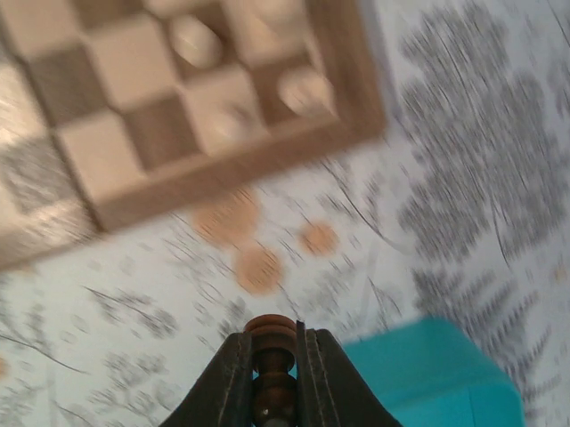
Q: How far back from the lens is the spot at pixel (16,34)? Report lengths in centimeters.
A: Approximately 15.2cm.
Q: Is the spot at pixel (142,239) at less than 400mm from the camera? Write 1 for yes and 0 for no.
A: 1
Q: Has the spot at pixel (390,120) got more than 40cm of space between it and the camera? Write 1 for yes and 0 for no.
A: 0
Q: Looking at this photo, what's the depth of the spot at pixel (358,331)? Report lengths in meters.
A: It's about 0.240m away.
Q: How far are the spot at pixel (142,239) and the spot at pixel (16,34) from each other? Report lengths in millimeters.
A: The distance is about 108mm.
